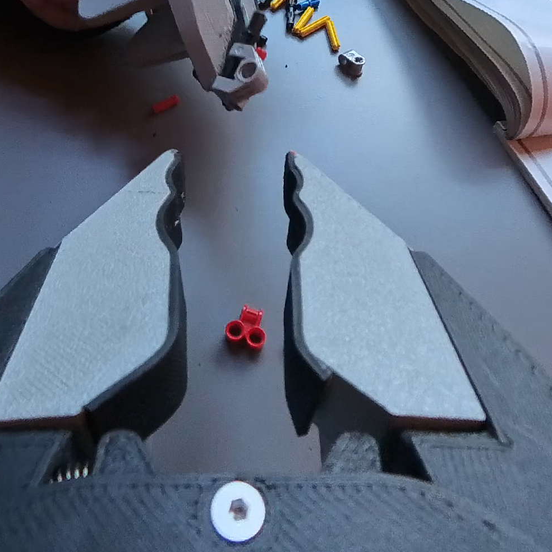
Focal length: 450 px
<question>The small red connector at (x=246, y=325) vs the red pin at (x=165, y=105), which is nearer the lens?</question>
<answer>Looks like the small red connector.</answer>
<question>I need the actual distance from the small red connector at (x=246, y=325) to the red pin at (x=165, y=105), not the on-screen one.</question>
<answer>4.8 inches or so.</answer>
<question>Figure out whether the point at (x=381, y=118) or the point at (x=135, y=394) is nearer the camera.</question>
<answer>Pretty sure it's the point at (x=135, y=394).</answer>
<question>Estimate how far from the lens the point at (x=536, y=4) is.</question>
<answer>Close to 9.6 inches.</answer>
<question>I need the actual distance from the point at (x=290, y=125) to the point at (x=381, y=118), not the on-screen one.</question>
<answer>Roughly 1.9 inches.</answer>
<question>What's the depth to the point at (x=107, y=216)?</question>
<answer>3.9 inches from the camera.</answer>
